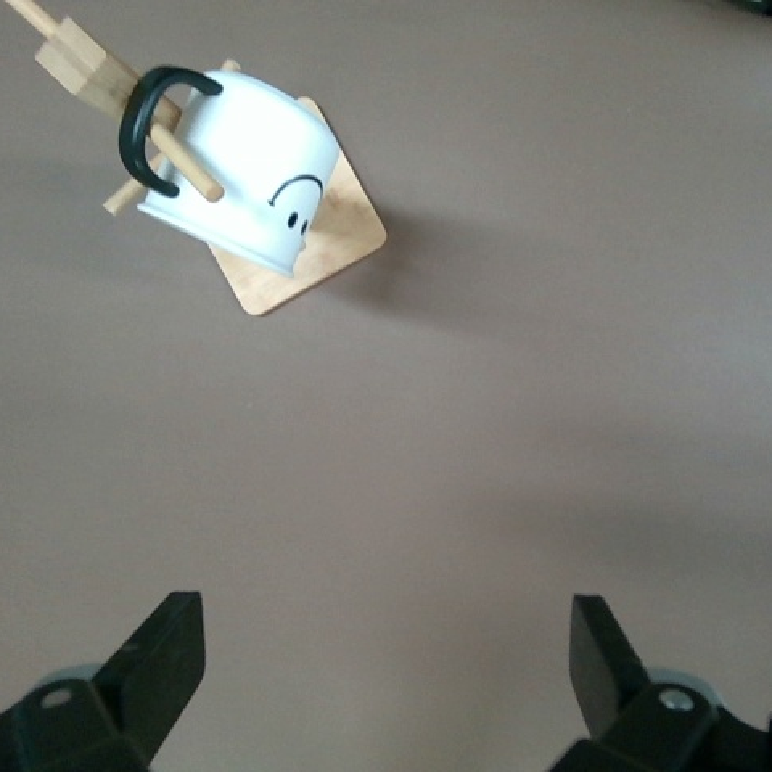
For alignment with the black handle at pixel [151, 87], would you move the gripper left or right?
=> Left.
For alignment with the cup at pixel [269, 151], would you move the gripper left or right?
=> Left.
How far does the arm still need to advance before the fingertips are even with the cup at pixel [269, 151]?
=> 18.2 cm.
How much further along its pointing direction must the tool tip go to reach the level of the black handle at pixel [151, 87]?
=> 15.0 cm.
